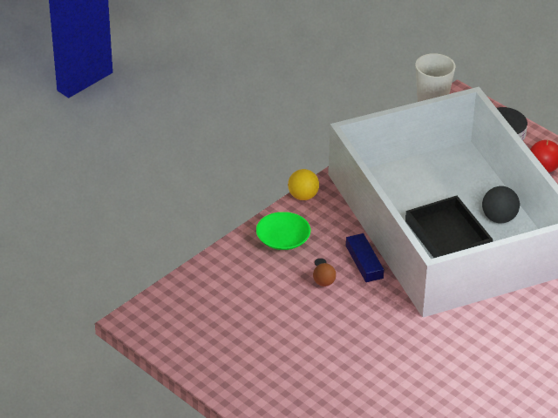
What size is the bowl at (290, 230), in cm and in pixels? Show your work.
True size: about 9.4 cm
Endpoints: (256, 230), (309, 230)
Apparent size = 309 - 256 = 53 px
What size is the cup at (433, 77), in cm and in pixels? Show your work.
True size: about 6.8 cm
Endpoints: (416, 77), (452, 77)
Apparent size = 452 - 416 = 36 px
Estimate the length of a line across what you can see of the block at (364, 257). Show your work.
True size: about 3.8 cm
Endpoints: (354, 263), (374, 252)
Apparent size = sqrt((374 - 354)^2 + (263 - 252)^2) = 23 px
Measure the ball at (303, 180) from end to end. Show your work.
True size: about 5.5 cm
Endpoints: (303, 169), (303, 199)
Apparent size = 199 - 169 = 30 px
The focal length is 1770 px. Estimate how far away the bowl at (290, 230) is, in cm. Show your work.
Distance from the camera = focal length * true size / apparent size = 1770 * 9.4 / 53 = 313.9 cm
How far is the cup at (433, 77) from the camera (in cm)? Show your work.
Distance from the camera = focal length * true size / apparent size = 1770 * 6.8 / 36 = 334.3 cm
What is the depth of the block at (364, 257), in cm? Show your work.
Distance from the camera = focal length * true size / apparent size = 1770 * 3.8 / 23 = 292.4 cm
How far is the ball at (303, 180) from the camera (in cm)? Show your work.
Distance from the camera = focal length * true size / apparent size = 1770 * 5.5 / 30 = 324.5 cm
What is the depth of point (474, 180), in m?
3.250
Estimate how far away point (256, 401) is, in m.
2.839
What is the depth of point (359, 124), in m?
3.194
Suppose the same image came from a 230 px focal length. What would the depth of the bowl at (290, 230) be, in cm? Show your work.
Distance from the camera = focal length * true size / apparent size = 230 * 9.4 / 53 = 40.8 cm
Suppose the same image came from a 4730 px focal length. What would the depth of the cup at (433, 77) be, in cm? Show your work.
Distance from the camera = focal length * true size / apparent size = 4730 * 6.8 / 36 = 893.4 cm
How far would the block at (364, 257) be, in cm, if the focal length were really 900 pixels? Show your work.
Distance from the camera = focal length * true size / apparent size = 900 * 3.8 / 23 = 148.7 cm
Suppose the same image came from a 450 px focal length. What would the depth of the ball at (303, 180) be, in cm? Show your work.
Distance from the camera = focal length * true size / apparent size = 450 * 5.5 / 30 = 82.5 cm
